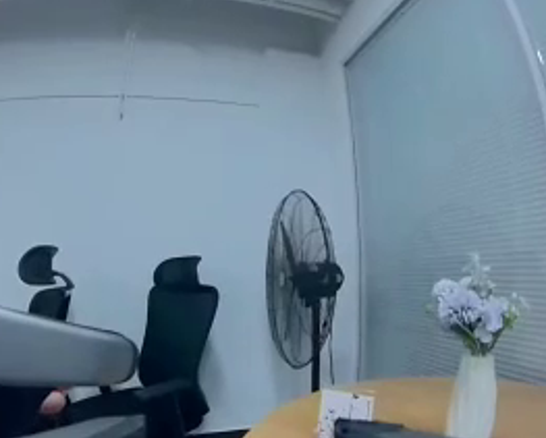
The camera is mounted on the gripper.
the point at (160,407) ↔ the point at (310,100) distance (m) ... 2.08
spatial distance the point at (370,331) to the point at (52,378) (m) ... 1.78
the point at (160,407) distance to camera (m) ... 0.98
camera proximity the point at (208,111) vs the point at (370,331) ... point at (370,331)
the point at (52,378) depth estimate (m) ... 0.10
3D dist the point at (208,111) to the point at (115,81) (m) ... 0.63
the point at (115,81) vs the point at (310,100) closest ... point at (115,81)
